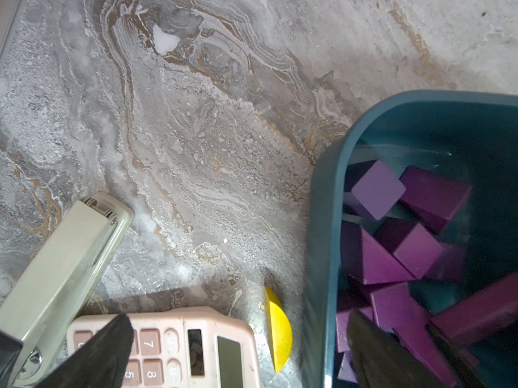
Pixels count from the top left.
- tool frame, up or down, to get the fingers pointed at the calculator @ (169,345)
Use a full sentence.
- To aim directly at the calculator @ (169,345), the end effector must shift, in its own frame, down.
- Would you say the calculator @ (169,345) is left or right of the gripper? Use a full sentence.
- To bring the tool in line with the calculator @ (169,345), nudge it left.
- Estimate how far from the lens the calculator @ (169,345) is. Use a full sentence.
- The calculator @ (169,345) has a depth from the camera of 15.4cm.
